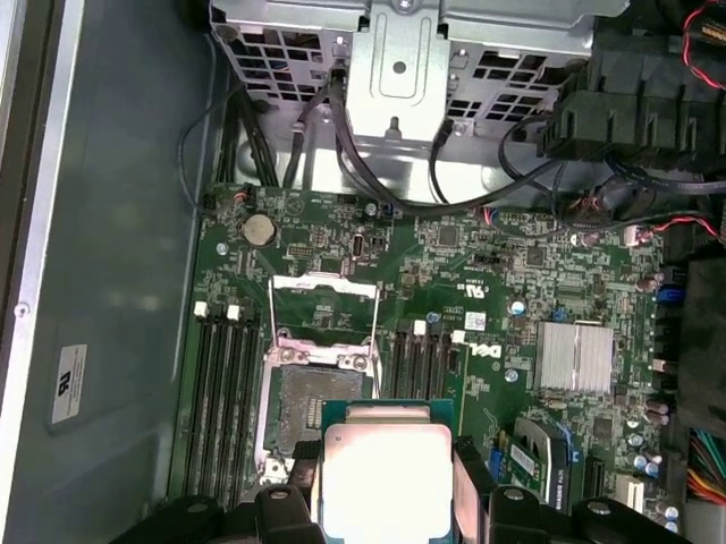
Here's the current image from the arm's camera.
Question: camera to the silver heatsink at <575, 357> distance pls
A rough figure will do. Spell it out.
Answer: eleven inches

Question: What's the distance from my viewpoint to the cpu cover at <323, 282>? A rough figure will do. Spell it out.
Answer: twelve inches

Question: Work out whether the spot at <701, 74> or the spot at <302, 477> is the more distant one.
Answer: the spot at <701, 74>

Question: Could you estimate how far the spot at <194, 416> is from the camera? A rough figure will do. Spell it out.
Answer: eleven inches

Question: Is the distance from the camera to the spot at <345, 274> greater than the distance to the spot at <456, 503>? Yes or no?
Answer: yes

